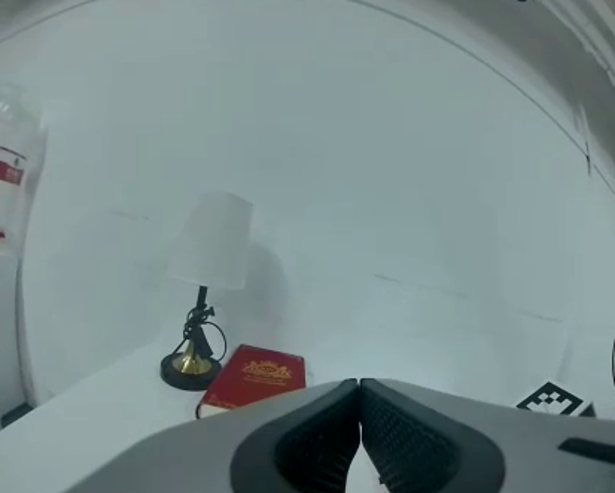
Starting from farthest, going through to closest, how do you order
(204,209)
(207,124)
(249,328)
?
(207,124) > (249,328) > (204,209)

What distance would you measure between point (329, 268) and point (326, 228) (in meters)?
0.107

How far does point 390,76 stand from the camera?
65.8 centimetres

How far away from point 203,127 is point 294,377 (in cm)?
69.5

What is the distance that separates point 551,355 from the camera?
56.0 cm

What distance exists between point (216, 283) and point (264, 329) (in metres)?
0.228

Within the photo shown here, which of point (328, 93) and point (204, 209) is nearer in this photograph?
point (204, 209)

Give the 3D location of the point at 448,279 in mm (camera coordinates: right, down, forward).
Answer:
(428, 94, 592)

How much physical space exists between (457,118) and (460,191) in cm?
29.5

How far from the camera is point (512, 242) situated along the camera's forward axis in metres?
0.613

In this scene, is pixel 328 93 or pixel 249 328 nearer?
pixel 249 328

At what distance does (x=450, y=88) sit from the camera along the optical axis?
2.196 ft

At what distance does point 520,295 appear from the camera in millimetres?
592

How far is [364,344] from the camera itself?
22.16 inches

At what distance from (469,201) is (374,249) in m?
0.386

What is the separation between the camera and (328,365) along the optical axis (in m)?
0.553

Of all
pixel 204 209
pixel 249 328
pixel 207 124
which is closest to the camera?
pixel 204 209

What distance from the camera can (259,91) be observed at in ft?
2.062

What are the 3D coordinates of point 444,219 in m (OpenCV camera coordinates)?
(0.417, -0.093, 0.613)

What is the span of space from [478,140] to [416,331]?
0.727 meters

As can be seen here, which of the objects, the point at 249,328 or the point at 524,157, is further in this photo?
the point at 524,157

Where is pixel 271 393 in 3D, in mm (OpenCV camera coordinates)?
(-72, 257, 353)

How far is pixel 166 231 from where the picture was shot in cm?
57.4
